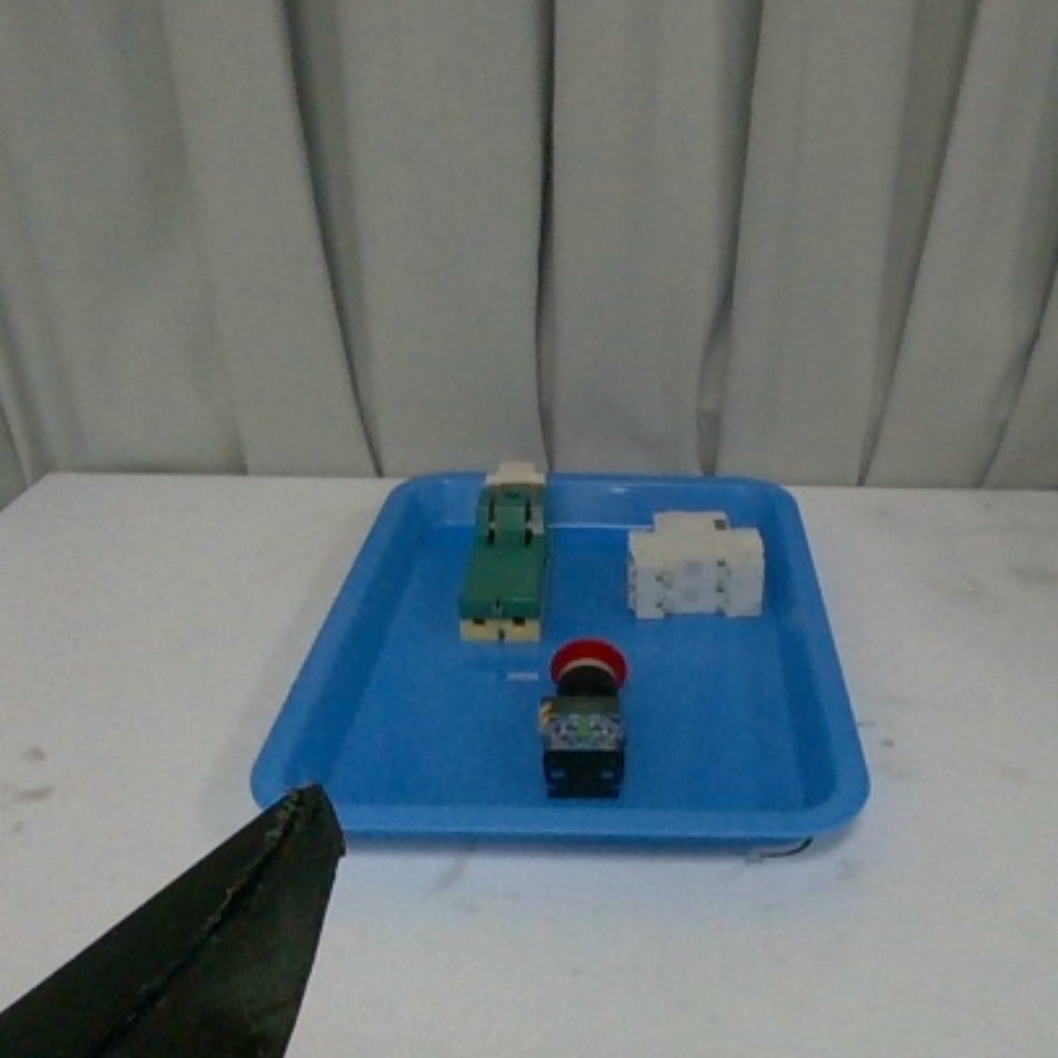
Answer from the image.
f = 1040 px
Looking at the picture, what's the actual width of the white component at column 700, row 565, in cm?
7.5 cm.
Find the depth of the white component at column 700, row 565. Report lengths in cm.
58.3 cm.
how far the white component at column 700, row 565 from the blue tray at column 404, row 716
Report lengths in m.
0.181 m.
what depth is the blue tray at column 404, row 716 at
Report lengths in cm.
51.9 cm.
